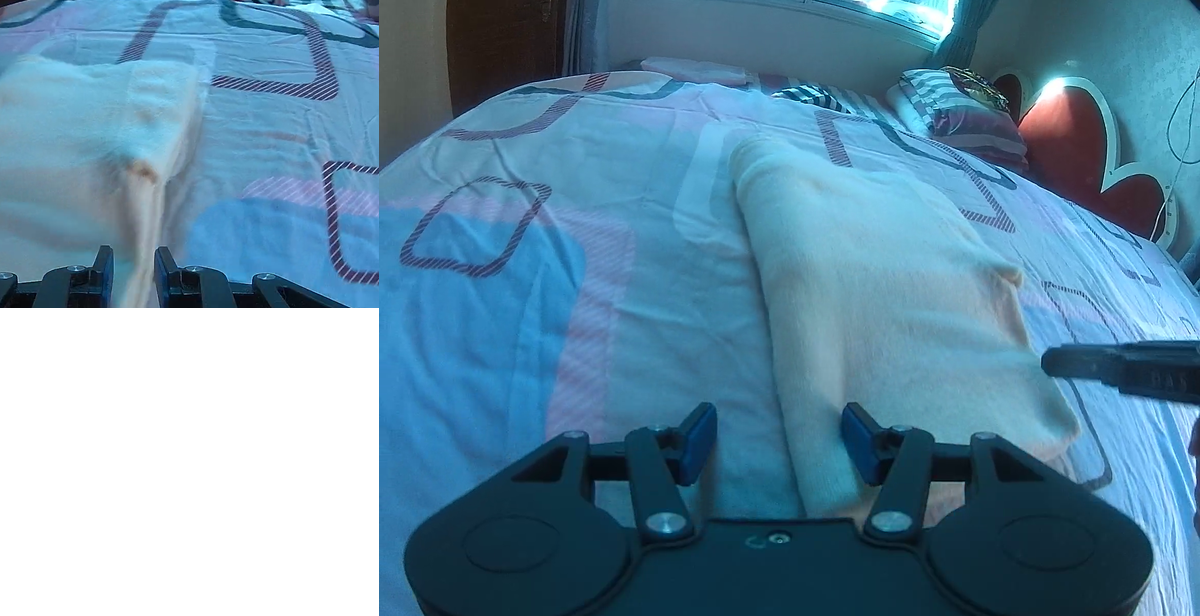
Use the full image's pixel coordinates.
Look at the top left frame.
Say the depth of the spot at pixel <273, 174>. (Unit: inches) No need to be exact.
9 inches.
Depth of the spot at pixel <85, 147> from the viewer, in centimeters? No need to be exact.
21 centimeters.
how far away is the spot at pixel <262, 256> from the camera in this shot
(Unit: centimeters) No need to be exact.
19 centimeters.
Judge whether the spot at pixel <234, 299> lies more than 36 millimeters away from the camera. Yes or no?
Yes.
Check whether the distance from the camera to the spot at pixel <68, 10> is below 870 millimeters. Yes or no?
Yes.
